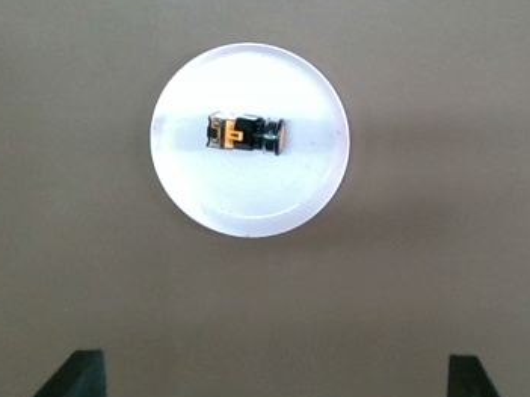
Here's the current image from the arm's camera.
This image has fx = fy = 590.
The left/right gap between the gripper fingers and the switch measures 2.0 inches to the left.
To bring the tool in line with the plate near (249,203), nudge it left.
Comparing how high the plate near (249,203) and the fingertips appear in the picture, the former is higher.
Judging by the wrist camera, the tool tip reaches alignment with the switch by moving up.
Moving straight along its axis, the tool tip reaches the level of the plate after 16.1 inches.
